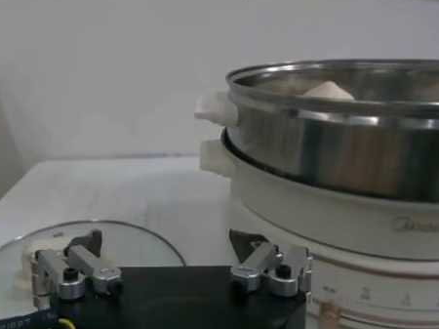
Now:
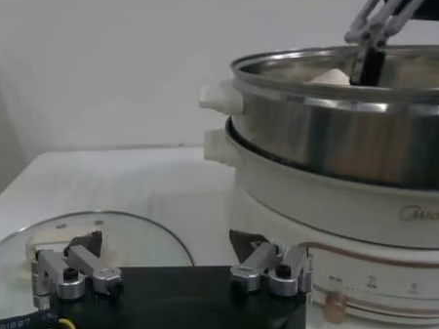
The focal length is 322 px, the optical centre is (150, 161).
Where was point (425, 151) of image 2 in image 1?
[415, 164]
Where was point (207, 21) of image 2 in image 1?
[204, 33]
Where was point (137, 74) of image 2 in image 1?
[135, 84]
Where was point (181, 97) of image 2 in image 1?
[179, 107]
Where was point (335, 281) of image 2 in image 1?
[329, 292]
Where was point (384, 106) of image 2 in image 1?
[376, 120]
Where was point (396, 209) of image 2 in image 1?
[388, 221]
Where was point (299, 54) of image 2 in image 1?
[294, 66]
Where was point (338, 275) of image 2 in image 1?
[331, 286]
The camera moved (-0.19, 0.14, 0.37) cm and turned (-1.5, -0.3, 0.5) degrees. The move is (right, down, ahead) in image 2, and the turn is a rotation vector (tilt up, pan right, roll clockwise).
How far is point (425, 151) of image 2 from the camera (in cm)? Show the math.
In image 1: (415, 164)
Lens distortion: too large to triangulate
Depth by eye ≈ 21.9 cm
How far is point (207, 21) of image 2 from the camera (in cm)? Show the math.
In image 1: (204, 33)
Lens distortion: small
Corrected for the turn = (204, 33) rotated by (1.5, 0.3, -0.5) degrees = (205, 23)
Parallax in x = 205 − 207 = -2 px, too small to triangulate
Depth by eye ≈ 62.4 cm
